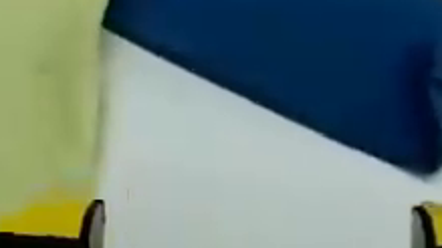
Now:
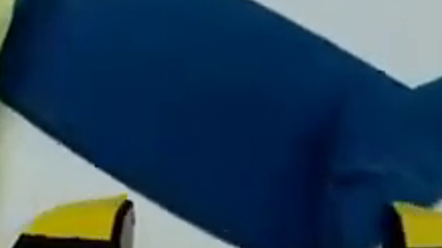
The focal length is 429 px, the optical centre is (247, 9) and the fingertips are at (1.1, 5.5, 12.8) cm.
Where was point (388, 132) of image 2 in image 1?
out of view
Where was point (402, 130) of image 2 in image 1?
out of view
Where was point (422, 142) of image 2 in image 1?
out of view
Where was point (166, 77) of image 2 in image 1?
[275, 5]
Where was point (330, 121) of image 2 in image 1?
[420, 44]
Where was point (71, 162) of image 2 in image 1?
[190, 81]
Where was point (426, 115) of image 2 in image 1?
out of view
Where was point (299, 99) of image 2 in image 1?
[393, 26]
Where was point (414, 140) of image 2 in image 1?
out of view
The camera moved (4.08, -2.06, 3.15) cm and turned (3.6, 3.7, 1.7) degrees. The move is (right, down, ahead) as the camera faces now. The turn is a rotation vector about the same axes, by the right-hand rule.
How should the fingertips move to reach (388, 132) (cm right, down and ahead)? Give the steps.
In image 1: out of view, so can't triangulate
Depth by eye ≈ 16.9 cm
Right of the camera ≈ 5.9 cm
Down from the camera ≈ 5.2 cm
From the fingertips = (right, down, depth) - fingertips = (5.9, 5.2, 16.9) - (1.1, 5.5, 12.8) = (4.8, -0.3, 4.1) cm
Between the fingers? no
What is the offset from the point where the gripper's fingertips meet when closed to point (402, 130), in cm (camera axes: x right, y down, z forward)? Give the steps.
In image 1: out of view, so can't triangulate
Depth by eye ≈ 16.8 cm
Right of the camera ≈ 6.5 cm
Down from the camera ≈ 5.1 cm
From the fingertips = (right, down, depth) - fingertips = (6.5, 5.1, 16.8) - (1.1, 5.5, 12.8) = (5.4, -0.4, 4.0) cm
Between the fingers? no
